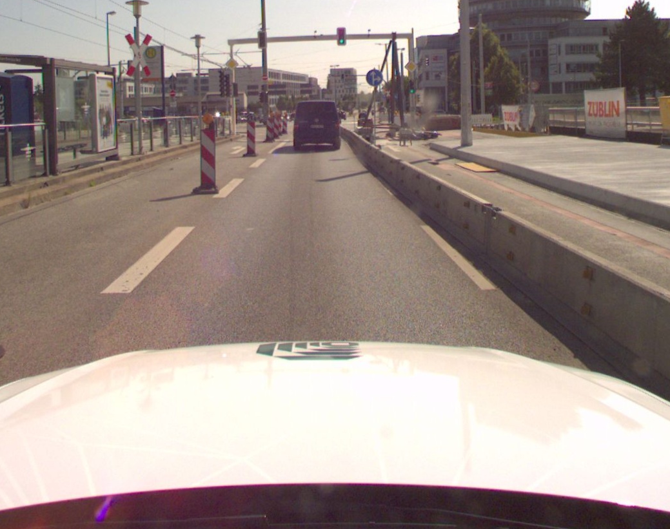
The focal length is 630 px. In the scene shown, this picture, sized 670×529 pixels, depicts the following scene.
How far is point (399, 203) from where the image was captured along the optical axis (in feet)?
33.1

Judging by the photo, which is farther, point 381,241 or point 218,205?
point 218,205

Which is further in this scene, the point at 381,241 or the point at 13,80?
the point at 13,80

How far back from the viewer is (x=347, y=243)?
285 inches

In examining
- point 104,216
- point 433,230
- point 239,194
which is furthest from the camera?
point 239,194

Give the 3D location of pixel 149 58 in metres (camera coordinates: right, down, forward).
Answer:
(-6.66, -7.10, 21.05)

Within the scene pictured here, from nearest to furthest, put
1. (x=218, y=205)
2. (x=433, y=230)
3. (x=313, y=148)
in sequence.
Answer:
(x=433, y=230) < (x=218, y=205) < (x=313, y=148)

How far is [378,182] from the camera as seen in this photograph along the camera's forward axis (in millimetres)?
13102

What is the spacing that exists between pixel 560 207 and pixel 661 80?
7503 cm

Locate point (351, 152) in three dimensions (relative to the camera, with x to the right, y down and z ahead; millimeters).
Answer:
(535, -3930, 22153)

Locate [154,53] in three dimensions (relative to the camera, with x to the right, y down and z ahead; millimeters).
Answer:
(-6519, -7334, 21049)

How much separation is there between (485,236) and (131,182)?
915cm

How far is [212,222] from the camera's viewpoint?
8558 mm

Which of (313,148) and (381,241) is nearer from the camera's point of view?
(381,241)

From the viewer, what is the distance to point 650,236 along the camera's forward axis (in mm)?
7926

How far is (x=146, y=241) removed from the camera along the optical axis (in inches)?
289

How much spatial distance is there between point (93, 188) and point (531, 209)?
8.19m

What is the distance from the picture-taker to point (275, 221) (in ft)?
28.0

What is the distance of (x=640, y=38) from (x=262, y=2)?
48.8 m

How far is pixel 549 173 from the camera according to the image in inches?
499

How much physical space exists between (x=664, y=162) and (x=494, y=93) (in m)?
62.6

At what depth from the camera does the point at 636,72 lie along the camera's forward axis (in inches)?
2966

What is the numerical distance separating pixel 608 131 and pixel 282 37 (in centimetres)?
1969
